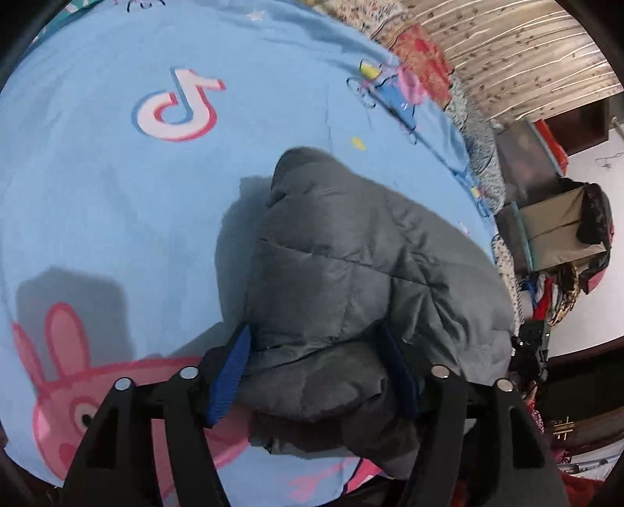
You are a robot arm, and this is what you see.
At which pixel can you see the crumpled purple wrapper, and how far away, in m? No crumpled purple wrapper in view, so I can't say.
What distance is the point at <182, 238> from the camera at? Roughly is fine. Relative to the camera, the point at <182, 238> sits at a depth of 0.13m.
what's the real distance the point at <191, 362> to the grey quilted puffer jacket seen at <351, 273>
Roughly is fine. The actual distance between the point at <191, 362> and the grey quilted puffer jacket seen at <351, 273> is close to 0.10m.
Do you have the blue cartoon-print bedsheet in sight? Yes
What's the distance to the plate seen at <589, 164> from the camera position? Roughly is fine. I don't see the plate anywhere in the frame.
